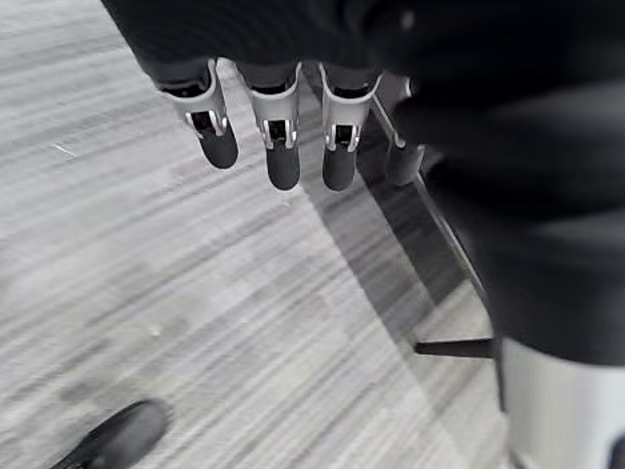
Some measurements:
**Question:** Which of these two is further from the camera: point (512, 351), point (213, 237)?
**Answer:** point (213, 237)

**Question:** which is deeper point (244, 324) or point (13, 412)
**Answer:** point (244, 324)

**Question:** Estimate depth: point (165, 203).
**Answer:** 65.9 cm

